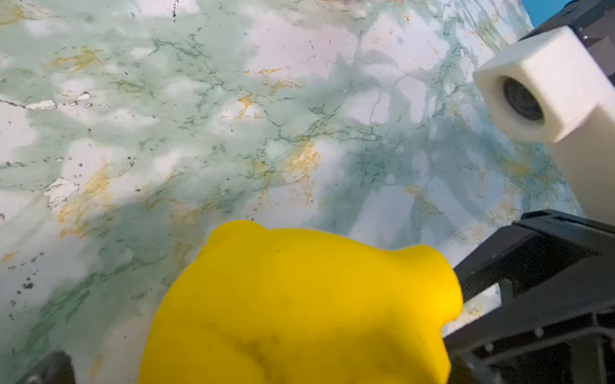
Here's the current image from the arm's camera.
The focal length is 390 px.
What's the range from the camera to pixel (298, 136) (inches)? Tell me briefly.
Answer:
Around 9.4 inches.
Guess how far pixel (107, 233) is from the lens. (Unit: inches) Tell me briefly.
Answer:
6.1 inches from the camera.
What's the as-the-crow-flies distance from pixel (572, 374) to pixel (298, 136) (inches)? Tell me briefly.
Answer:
Estimated: 6.2 inches.
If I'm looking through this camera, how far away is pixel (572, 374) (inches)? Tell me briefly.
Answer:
Pixel (572, 374) sits about 5.8 inches away.
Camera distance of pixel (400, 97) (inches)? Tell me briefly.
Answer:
Its depth is about 12.7 inches.
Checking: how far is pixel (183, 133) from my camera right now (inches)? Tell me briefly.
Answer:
It's roughly 7.5 inches from the lens.
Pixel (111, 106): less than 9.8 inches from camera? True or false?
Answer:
True.
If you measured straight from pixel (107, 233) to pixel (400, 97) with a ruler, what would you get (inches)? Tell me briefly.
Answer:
Roughly 9.7 inches in a straight line.
